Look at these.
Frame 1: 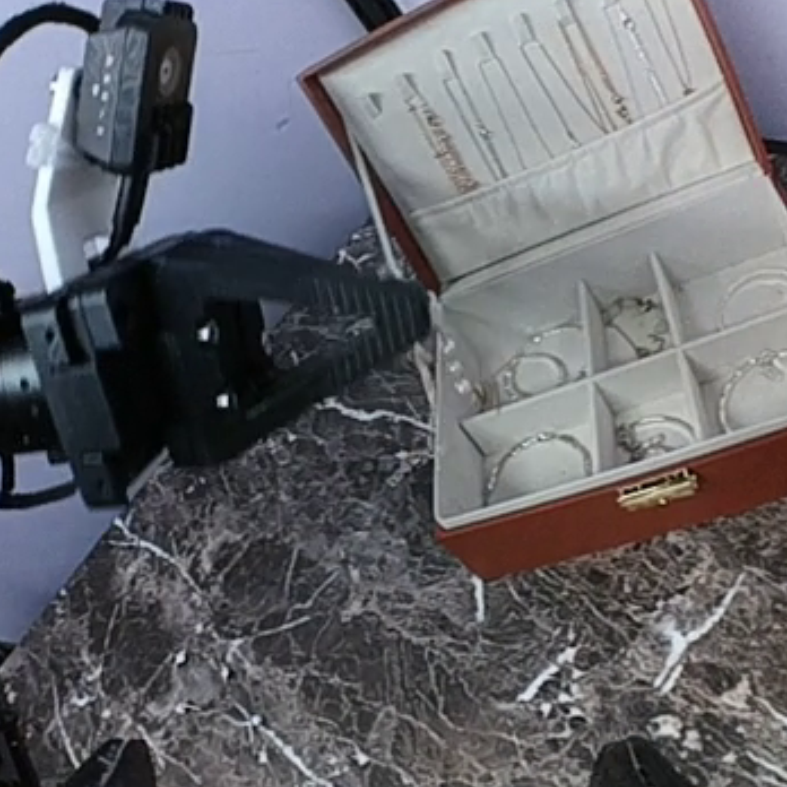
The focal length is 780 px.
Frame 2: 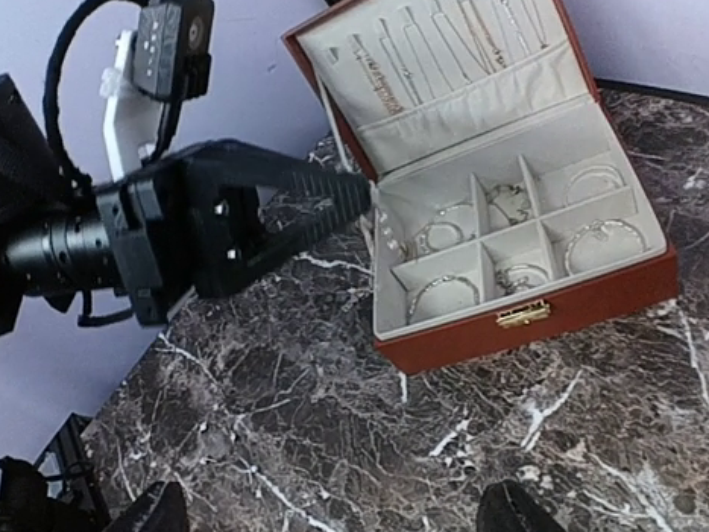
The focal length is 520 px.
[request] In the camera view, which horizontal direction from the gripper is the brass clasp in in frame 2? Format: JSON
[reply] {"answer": "right"}
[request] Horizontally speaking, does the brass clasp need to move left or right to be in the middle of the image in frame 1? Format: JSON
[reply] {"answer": "left"}
